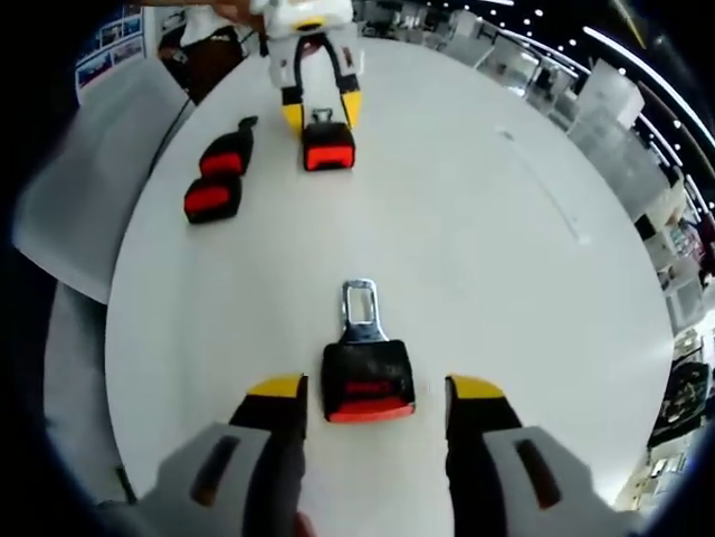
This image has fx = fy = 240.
### Which lies at a shorter distance from the camera: the spot at pixel (x=455, y=308) or the spot at pixel (x=362, y=154)?
the spot at pixel (x=455, y=308)

### Report the point-to-point distance between the spot at pixel (x=320, y=431) and the spot at pixel (x=525, y=392).
159mm

### Say the depth of the spot at pixel (x=217, y=347).
132mm

### Can you tell how much farther the camera is from the spot at pixel (x=525, y=392) than from the spot at pixel (x=320, y=431)?
22mm

### What's the range from the camera to the spot at pixel (x=434, y=404)?
134mm

### Looking at this photo, what's the depth of the spot at pixel (x=301, y=283)?
162mm

